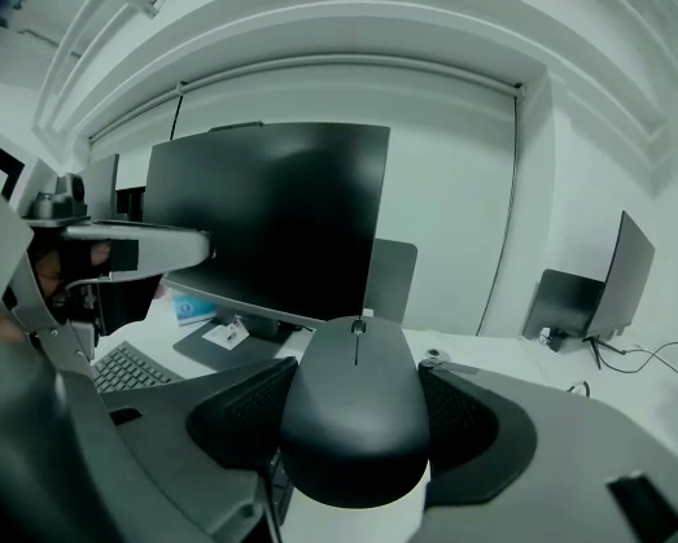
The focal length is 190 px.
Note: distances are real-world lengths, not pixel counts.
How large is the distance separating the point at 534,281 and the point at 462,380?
727 mm

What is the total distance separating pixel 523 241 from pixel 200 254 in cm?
87.2

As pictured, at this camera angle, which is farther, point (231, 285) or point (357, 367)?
point (231, 285)

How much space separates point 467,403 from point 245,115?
1100mm

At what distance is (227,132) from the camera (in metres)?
0.276

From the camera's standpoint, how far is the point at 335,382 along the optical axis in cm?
7.9

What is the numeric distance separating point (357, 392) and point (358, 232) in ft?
0.724

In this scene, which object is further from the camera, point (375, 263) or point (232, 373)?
point (375, 263)

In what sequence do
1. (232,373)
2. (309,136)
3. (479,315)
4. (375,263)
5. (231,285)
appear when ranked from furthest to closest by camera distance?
(479,315) → (375,263) → (231,285) → (309,136) → (232,373)

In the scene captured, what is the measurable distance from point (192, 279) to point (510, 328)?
0.957m

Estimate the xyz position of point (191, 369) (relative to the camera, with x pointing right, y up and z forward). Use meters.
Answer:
(-0.281, -0.186, 0.307)

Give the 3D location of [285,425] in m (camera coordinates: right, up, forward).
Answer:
(-0.024, -0.066, 0.071)

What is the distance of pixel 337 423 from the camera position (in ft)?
0.207

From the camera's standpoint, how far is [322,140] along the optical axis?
25.2 centimetres

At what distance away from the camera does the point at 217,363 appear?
0.331m

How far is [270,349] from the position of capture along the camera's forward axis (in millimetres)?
400

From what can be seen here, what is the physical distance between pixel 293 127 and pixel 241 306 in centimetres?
30.6

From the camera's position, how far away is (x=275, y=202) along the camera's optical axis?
282 mm

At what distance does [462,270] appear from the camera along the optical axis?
0.698 metres

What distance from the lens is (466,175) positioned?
2.007 ft

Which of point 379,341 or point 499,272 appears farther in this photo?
point 499,272

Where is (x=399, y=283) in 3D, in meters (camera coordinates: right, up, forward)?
(0.158, -0.031, 0.494)

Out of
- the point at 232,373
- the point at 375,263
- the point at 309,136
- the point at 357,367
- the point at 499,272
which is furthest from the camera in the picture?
the point at 499,272
